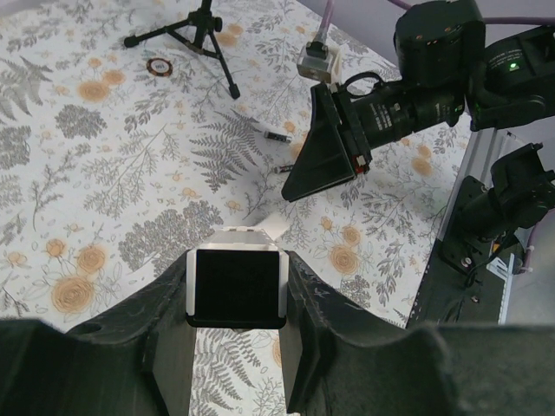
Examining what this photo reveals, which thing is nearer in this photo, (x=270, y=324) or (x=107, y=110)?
(x=270, y=324)

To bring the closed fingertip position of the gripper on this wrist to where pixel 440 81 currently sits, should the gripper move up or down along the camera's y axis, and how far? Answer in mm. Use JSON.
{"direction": "up", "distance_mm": 138}

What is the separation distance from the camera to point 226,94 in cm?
58.5

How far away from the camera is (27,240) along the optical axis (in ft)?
1.219

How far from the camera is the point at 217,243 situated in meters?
0.112

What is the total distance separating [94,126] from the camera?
0.471 m

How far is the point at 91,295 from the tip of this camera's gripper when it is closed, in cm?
29.1

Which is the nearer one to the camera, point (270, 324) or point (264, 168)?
point (270, 324)

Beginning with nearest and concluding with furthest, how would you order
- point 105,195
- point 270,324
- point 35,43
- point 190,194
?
point 270,324, point 105,195, point 190,194, point 35,43

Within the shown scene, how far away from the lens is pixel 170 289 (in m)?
0.098

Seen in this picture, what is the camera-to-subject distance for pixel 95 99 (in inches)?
19.44

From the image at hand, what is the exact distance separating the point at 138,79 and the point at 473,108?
0.437 metres

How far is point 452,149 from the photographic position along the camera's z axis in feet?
2.337

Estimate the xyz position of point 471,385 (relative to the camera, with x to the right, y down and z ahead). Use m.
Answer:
(0.016, 0.015, 0.033)

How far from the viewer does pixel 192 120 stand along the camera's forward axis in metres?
0.533

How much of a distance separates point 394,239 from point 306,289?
0.477 meters

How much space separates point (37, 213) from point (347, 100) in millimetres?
353

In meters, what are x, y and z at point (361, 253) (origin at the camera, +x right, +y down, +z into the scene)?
(0.113, 0.062, 0.516)

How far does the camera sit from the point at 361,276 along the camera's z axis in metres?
0.497

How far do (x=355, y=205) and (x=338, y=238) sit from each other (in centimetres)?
6.9

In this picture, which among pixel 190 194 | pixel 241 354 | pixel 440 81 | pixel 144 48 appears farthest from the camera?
pixel 144 48

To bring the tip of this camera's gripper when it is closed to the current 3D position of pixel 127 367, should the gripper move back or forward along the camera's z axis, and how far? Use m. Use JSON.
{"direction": "back", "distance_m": 0.097}

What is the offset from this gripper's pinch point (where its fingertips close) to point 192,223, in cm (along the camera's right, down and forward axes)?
(-9.0, -0.2, 30.2)

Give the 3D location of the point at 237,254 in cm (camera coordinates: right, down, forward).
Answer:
(-1.2, 1.3, 10.7)

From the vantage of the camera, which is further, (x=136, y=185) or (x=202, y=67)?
(x=202, y=67)

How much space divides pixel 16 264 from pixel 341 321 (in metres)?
0.393

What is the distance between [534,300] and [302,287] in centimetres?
62.2
